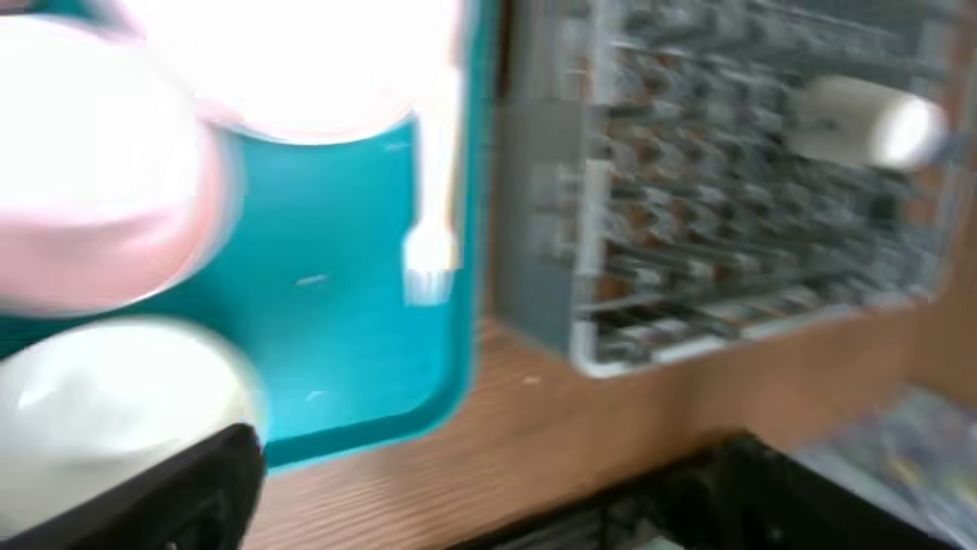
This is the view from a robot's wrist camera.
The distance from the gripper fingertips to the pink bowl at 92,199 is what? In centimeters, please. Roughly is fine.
26

